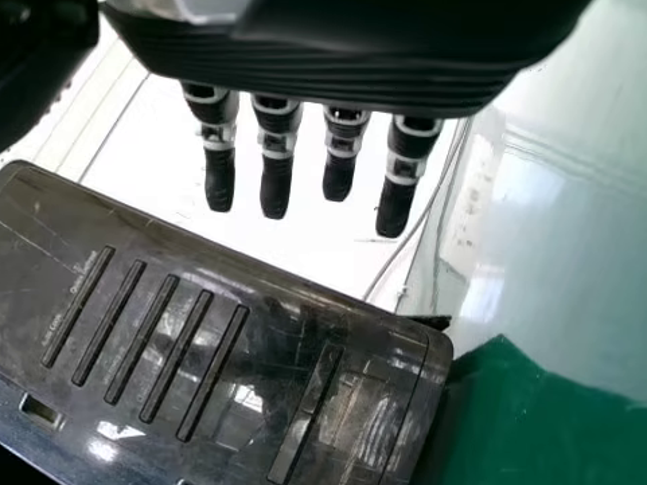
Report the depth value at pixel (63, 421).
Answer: That's 18.6 centimeters.
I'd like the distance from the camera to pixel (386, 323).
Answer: Maybe 20.5 centimeters.
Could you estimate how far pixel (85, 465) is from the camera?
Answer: The camera is 18.6 centimeters from pixel (85, 465).
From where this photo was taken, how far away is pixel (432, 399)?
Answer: I'd say 19.5 centimeters.
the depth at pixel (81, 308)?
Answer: Somewhere near 19.2 centimeters.
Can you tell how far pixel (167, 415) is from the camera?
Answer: Depth: 18.7 centimeters.
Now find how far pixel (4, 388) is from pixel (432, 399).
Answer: Best guess: 18.6 centimeters.
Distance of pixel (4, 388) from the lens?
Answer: I'd estimate 19.4 centimeters.
